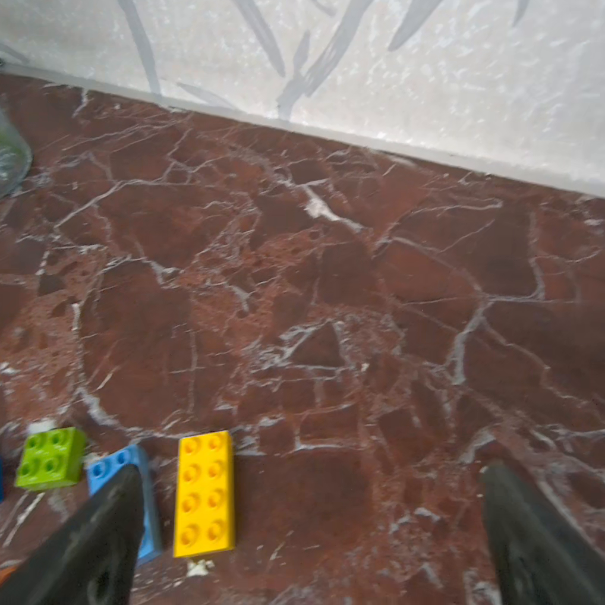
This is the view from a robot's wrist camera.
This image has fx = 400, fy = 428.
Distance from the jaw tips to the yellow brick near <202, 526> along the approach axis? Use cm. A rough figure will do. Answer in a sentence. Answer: The forward distance from the fingertips along the gripper's axis to the yellow brick near <202, 526> is 9 centimetres.
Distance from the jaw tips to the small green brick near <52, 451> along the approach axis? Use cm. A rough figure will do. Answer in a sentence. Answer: The forward distance from the fingertips along the gripper's axis to the small green brick near <52, 451> is 13 centimetres.
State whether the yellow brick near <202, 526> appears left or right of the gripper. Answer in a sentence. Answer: Relative to the gripper, the yellow brick near <202, 526> is on the left.
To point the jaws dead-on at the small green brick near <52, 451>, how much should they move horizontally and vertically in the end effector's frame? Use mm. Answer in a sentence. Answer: The in-plane displacement from the gripper axis to the small green brick near <52, 451> amounts to 181 millimetres left and 152 millimetres down.
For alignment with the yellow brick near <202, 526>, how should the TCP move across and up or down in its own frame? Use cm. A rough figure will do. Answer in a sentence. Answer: The alignment correction needed for the yellow brick near <202, 526> in the gripper's own frame is 7 centimetres left and 16 centimetres down.
